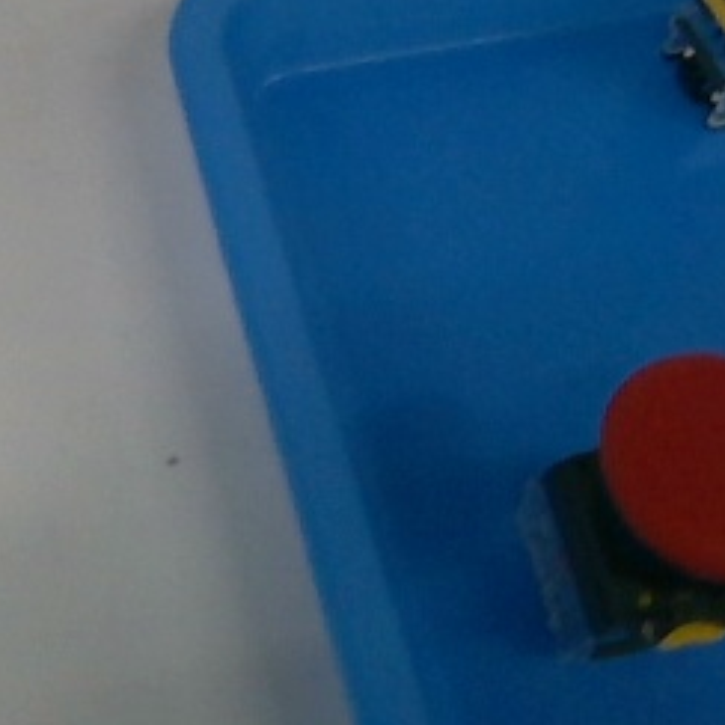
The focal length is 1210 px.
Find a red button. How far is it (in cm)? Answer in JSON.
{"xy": [699, 470], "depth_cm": 19.1}
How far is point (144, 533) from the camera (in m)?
0.26
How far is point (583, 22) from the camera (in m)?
0.34
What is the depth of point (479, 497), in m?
0.26
